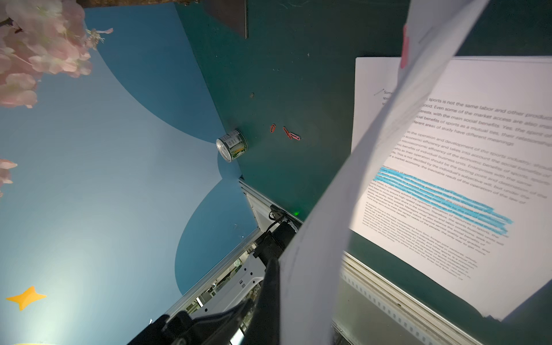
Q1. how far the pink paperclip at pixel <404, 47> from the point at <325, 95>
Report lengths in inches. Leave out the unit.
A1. 4.4

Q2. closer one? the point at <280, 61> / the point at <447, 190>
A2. point at <447, 190>

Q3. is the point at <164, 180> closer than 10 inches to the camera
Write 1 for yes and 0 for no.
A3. 0

